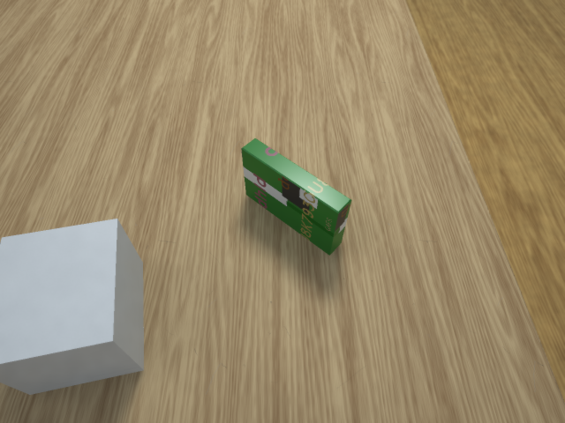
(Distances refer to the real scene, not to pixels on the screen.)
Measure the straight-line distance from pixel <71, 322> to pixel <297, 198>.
14.9 cm
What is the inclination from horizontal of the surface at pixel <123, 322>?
90 deg
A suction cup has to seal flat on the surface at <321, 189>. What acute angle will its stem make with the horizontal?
90 deg
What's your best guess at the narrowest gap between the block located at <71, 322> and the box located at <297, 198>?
9.4 cm
